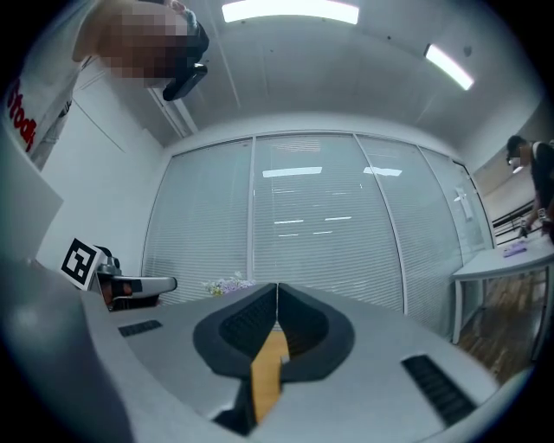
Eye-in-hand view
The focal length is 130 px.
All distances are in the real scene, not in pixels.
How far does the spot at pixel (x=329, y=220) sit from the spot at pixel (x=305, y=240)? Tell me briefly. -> Roughly 21.7 cm in a straight line.
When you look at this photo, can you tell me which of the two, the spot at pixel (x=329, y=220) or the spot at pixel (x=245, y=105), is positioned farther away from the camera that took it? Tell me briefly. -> The spot at pixel (x=245, y=105), it's more distant.
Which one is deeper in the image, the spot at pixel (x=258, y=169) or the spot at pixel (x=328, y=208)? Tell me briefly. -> The spot at pixel (x=258, y=169), I'd say.
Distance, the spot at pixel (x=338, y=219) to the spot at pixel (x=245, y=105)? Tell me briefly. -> roughly 198.0 cm
